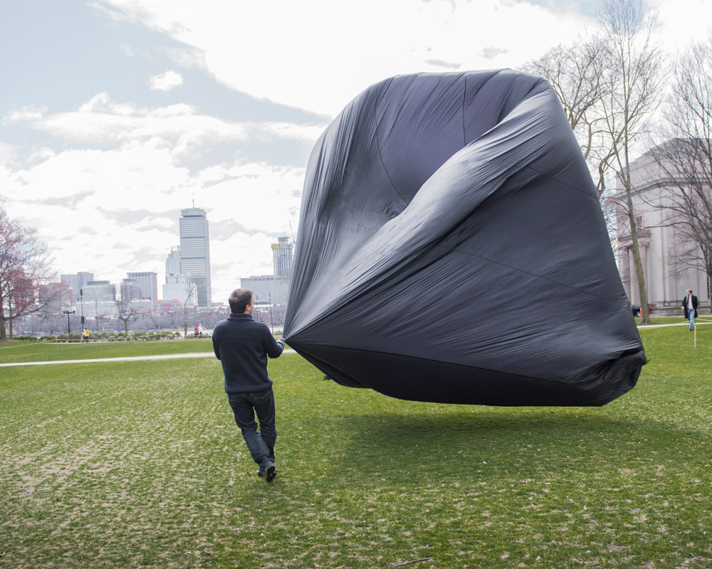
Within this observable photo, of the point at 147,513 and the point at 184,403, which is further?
the point at 184,403

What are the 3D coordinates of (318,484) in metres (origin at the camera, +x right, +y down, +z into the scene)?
(-0.36, 1.92, 5.32)

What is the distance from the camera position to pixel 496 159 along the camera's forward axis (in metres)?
5.56

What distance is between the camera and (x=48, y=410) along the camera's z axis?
35.1 feet

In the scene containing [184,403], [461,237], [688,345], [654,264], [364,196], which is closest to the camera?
[461,237]

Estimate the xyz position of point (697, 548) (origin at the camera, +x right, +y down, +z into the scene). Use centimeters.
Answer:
(220, 170, 357)

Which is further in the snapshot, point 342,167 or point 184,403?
point 184,403

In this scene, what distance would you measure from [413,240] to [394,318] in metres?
0.78

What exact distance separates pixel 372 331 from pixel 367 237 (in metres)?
1.30

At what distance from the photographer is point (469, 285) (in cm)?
545

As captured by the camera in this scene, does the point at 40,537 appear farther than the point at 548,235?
No

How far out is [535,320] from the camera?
5.45m

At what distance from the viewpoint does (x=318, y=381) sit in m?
13.5

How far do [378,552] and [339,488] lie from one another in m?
1.45

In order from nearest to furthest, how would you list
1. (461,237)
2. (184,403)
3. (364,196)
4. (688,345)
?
1. (461,237)
2. (364,196)
3. (184,403)
4. (688,345)

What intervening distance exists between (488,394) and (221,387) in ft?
28.7

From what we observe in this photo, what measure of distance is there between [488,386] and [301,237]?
8.86 ft

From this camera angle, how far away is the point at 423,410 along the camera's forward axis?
9.02 meters

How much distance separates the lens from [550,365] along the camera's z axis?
5363mm

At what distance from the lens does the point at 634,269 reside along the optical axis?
189ft

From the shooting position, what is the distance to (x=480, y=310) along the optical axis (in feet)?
17.8

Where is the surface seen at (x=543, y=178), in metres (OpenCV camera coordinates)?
(1.94, -1.10, 5.74)

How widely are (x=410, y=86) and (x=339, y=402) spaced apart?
5.73 meters
